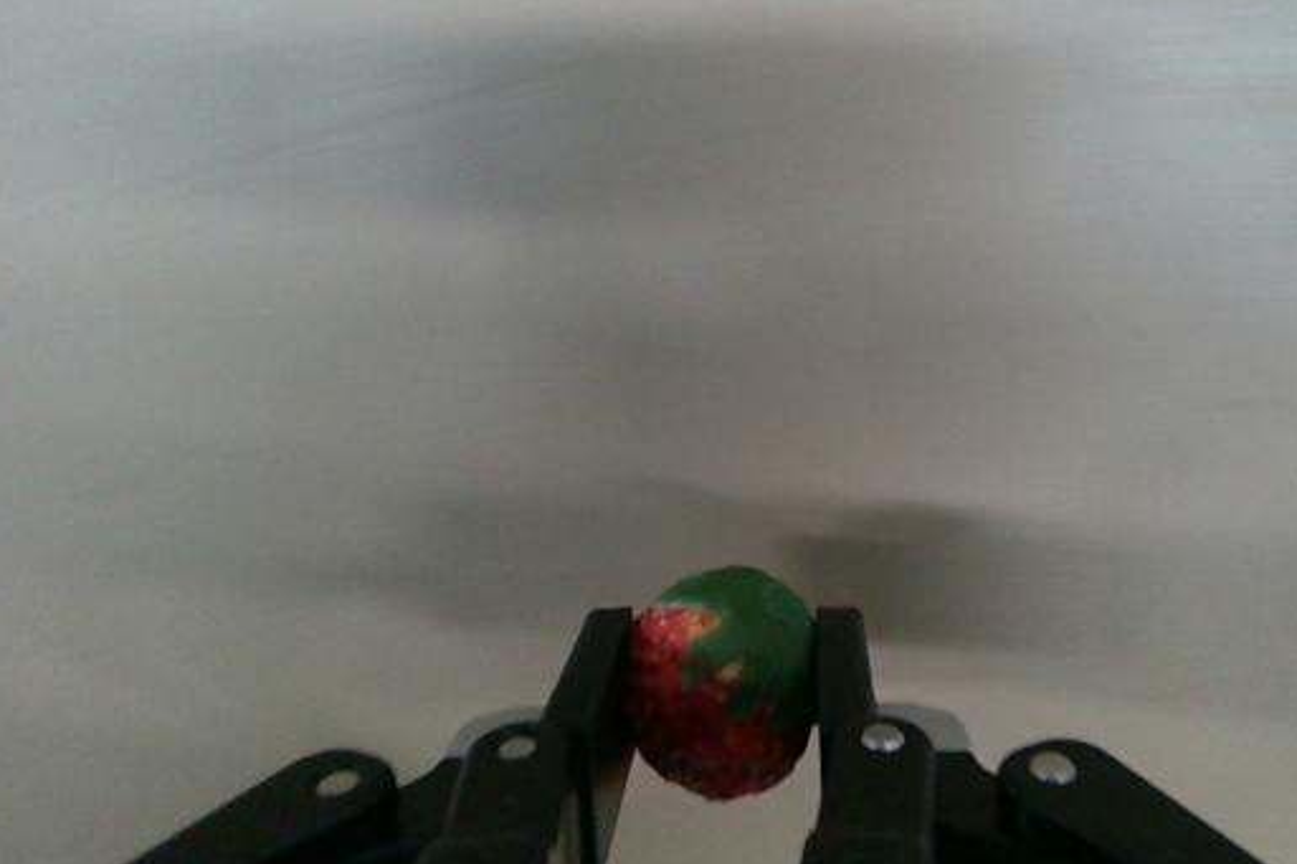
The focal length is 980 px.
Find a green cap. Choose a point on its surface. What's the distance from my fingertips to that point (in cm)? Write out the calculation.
Where the fingertips would meet: pixel (724, 662), depth ≈ 16.4 cm
Green cap: pixel (768, 632), depth ≈ 14.7 cm
Forward = object depth - fingertip depth = 14.7 - 16.4 = -1.7 cm
Right of the fingertips ≈ 0.8 cm
Down from the fingertips ≈ -1.1 cm
Straight-line distance = sqrt(forward^2 + right^2 + down^2) = sqrt((-1.7)^2 + 0.8^2 + (-1.1)^2) = 2.2 cm
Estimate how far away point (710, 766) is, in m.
0.14
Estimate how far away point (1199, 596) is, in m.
0.18
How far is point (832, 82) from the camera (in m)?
0.17
